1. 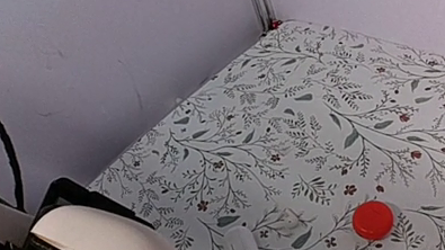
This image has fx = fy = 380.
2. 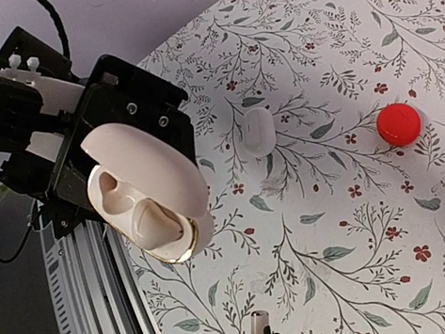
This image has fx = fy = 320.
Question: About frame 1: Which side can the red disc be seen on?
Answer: right

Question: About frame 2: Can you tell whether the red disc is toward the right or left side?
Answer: right

